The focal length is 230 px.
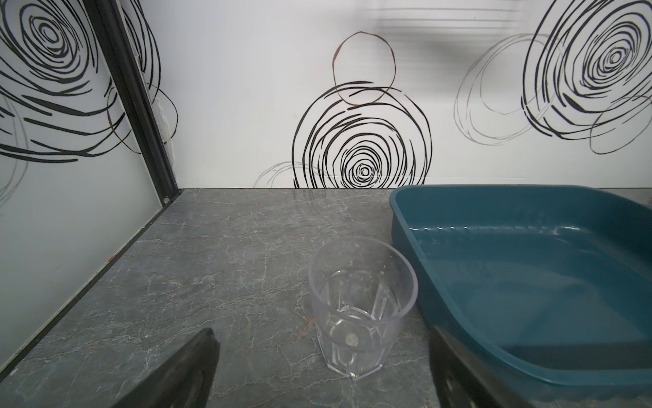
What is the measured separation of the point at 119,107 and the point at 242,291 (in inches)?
15.29

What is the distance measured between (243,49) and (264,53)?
38mm

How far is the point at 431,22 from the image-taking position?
15.96 inches

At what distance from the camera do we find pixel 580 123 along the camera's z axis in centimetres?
49.2

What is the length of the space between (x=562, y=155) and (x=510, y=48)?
277 millimetres

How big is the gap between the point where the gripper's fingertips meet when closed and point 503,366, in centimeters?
13.2

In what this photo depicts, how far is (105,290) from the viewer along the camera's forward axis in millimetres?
269

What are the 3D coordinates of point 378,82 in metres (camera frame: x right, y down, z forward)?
(0.109, -0.231, 0.448)

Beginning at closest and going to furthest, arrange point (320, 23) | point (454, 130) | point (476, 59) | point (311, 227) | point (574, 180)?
point (311, 227)
point (320, 23)
point (476, 59)
point (454, 130)
point (574, 180)

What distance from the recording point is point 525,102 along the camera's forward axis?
1.541 ft

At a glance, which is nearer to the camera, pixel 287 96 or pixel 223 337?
pixel 223 337

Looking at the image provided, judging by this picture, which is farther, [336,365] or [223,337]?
[223,337]

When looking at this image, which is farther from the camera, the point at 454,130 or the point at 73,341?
the point at 454,130

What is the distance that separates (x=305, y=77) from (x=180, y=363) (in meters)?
0.466

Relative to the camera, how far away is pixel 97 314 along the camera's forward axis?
245 mm

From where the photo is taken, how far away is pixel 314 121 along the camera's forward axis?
0.480m

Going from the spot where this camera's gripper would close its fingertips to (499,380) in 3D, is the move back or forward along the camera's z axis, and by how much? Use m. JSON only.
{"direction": "back", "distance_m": 0.030}

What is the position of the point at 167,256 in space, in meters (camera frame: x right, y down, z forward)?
(-0.217, 0.064, 0.316)

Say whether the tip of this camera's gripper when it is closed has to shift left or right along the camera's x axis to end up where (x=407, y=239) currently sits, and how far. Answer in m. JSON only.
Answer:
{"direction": "right", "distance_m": 0.088}

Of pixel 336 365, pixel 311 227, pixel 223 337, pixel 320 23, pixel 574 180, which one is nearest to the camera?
pixel 336 365

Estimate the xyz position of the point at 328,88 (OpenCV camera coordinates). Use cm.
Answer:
(1.1, -22.1, 45.2)

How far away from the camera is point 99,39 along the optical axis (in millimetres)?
358

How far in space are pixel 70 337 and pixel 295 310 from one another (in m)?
0.222

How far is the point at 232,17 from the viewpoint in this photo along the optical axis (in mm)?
397

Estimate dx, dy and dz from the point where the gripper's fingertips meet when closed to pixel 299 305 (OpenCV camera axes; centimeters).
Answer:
(-2.6, 5.2, 16.3)

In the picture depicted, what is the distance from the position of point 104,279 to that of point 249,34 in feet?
1.375

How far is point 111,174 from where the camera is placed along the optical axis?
37.7 centimetres
